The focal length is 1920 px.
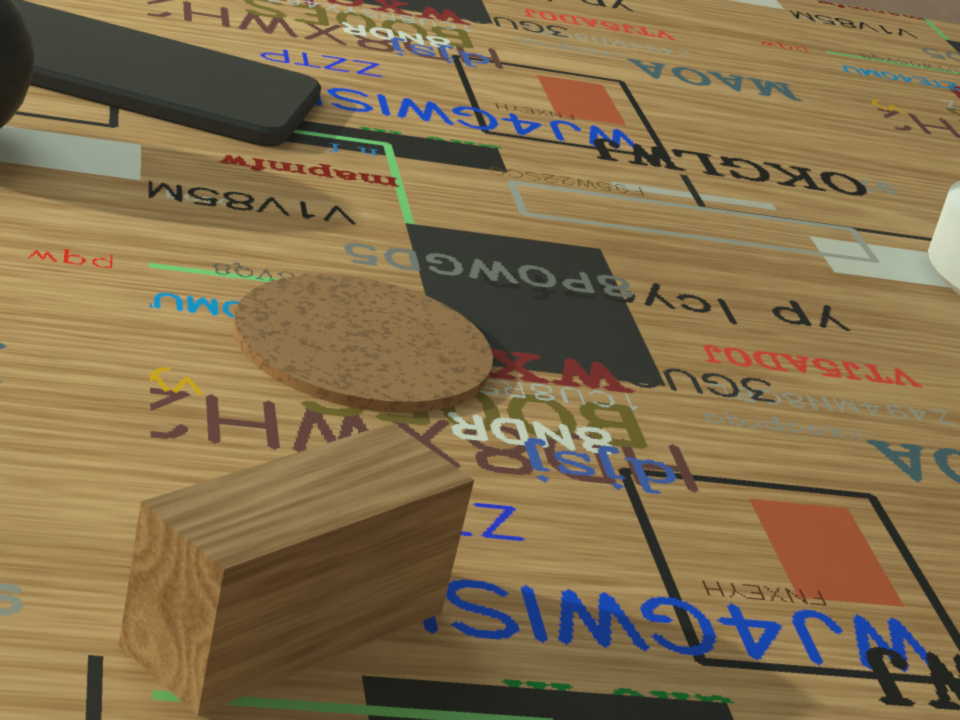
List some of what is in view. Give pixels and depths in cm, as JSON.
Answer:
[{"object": "block", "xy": [291, 563], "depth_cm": 45.0}]

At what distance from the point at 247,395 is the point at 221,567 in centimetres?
16.1

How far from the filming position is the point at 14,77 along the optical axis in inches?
26.73

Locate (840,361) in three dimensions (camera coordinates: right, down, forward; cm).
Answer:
(13.2, 0.1, 70.4)

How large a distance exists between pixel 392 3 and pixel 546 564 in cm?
49.7

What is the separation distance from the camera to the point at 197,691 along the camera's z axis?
0.45 meters

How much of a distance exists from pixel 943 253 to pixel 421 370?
27.5 centimetres

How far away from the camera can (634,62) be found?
0.97m

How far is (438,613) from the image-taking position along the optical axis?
0.51 m

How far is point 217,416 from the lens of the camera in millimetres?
575

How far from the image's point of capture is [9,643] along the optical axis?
1.509 feet

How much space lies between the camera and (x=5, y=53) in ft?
2.21

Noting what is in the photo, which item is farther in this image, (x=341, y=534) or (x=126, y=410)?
(x=126, y=410)

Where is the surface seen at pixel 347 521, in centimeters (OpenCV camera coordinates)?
(-3.2, 3.9, 46.0)

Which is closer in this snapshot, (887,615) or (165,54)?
(887,615)

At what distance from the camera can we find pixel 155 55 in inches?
31.92

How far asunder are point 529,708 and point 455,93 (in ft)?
1.46

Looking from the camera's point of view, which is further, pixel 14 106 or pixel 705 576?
pixel 14 106
